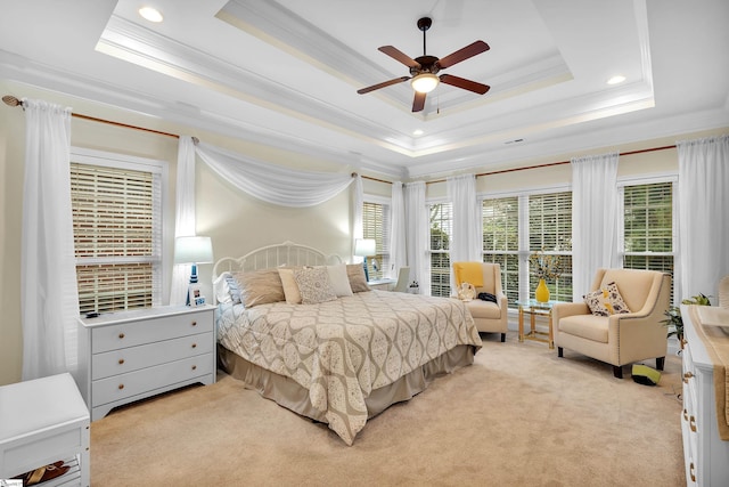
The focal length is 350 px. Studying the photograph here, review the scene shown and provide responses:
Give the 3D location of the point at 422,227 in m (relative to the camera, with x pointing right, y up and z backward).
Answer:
(1.03, 0.28, -6.25)

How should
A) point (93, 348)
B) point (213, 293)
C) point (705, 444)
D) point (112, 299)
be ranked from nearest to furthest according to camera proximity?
point (705, 444) → point (93, 348) → point (112, 299) → point (213, 293)

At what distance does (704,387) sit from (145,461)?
113 inches

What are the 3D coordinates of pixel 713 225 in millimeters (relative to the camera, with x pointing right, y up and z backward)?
(3703, 193, -3709)

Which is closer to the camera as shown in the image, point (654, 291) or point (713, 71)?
point (713, 71)

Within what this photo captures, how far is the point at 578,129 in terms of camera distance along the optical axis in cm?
435

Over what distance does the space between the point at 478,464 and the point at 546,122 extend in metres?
4.01

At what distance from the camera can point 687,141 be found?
12.7 ft

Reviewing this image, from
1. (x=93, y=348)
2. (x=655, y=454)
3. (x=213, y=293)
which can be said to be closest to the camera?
(x=655, y=454)

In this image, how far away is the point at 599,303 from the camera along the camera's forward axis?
3902 mm

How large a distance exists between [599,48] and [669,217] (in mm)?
2498

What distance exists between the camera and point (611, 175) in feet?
14.3

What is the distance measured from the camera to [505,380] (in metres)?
3.34

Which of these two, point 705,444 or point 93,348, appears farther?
point 93,348

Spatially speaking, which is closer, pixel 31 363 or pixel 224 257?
pixel 31 363

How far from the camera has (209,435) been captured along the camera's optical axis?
7.98 ft

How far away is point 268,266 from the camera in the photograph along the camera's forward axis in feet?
14.5

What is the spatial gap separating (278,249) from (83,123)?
230 centimetres

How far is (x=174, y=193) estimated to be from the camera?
141 inches

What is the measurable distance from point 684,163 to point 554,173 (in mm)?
1359

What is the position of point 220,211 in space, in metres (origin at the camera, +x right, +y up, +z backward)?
(-1.65, 0.36, -4.00)

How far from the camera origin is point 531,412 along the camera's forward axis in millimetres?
2713

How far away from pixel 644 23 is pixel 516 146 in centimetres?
270
